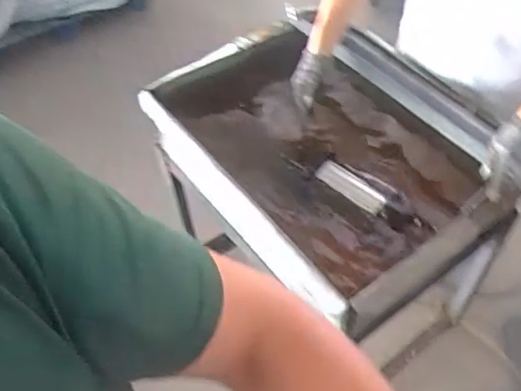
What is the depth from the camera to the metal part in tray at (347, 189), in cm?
118.5
